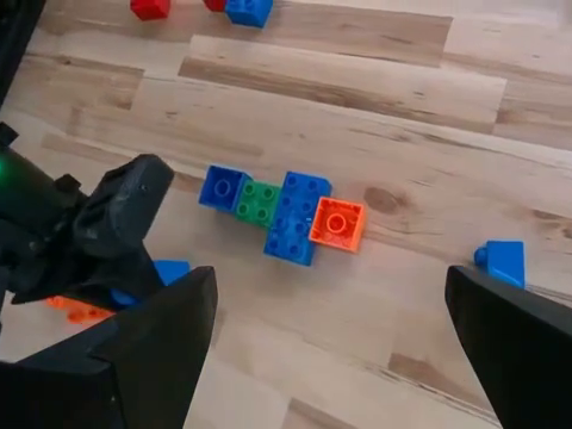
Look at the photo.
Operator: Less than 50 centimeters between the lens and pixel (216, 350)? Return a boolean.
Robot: True
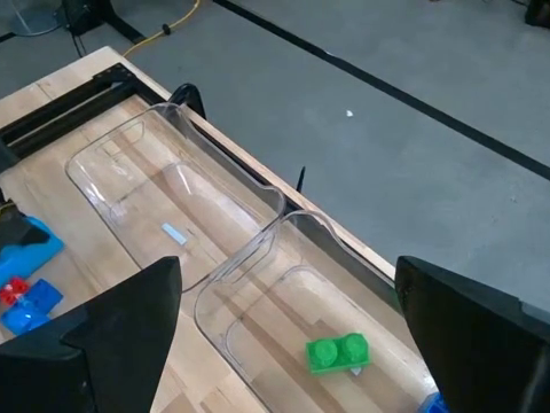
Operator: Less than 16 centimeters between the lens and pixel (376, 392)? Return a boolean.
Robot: False
